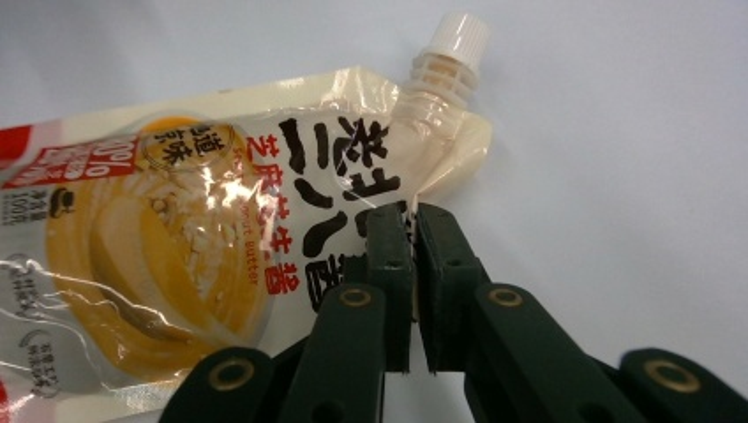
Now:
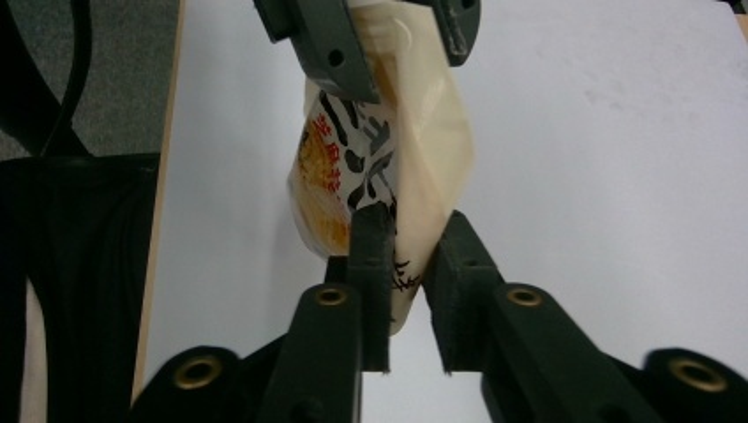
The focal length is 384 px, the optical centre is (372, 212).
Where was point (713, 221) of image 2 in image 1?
out of view
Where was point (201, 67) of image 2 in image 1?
out of view
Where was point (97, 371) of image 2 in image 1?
out of view
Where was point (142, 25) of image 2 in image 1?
out of view
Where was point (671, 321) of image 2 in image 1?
[664, 36]
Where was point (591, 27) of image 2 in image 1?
out of view
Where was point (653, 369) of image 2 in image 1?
on the gripper
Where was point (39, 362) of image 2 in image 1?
out of view
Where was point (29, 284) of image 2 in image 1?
out of view
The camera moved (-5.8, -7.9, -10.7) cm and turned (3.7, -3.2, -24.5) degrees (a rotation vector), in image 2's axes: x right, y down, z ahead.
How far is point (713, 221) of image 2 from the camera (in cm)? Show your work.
Match in image 1: out of view, so can't triangulate
Estimated depth ≈ 28.9 cm
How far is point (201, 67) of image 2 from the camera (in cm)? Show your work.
Match in image 1: out of view, so can't triangulate
Estimated depth ≈ 26.9 cm
